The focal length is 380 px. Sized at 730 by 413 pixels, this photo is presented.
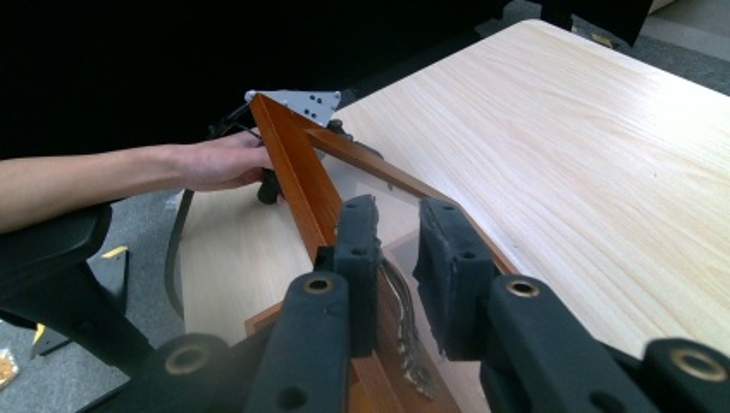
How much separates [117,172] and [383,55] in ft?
2.365

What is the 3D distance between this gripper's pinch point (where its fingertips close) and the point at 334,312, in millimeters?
52

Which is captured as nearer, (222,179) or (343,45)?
(222,179)

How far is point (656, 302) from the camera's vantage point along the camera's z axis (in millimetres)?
281

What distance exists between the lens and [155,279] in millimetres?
1378

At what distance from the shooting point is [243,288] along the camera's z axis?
1.287ft

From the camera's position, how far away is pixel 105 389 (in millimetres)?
1135

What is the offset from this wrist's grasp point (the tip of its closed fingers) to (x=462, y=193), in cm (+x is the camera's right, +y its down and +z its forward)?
(9.5, -2.0, 28.7)

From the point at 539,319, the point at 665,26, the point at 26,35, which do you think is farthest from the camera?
the point at 665,26

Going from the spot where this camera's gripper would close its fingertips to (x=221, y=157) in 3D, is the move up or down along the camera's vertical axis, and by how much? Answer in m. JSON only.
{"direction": "up", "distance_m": 0.054}

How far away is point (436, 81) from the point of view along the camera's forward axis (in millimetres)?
538

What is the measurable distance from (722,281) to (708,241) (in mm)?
35

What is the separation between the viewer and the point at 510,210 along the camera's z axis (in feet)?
1.203

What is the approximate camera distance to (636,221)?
32.5 centimetres

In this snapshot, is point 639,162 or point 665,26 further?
point 665,26

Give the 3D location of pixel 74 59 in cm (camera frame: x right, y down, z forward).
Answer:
(-50.2, -25.5, 64.4)

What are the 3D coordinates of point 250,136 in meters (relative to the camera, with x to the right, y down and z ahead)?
(-0.116, -0.071, 0.381)

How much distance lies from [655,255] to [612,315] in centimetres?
6.8

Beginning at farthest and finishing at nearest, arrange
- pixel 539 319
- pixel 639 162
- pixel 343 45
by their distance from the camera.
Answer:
1. pixel 343 45
2. pixel 639 162
3. pixel 539 319

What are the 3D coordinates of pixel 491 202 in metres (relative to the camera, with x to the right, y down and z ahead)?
(0.129, -0.004, 0.379)

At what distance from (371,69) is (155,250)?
1126mm

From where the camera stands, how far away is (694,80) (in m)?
1.287

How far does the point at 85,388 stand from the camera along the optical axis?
1.154 metres

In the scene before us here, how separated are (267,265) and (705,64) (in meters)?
1.691

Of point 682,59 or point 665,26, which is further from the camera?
point 665,26

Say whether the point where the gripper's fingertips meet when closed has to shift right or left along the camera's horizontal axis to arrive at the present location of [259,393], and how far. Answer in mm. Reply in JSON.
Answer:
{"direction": "left", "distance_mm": 23}

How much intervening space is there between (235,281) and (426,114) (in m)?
0.315
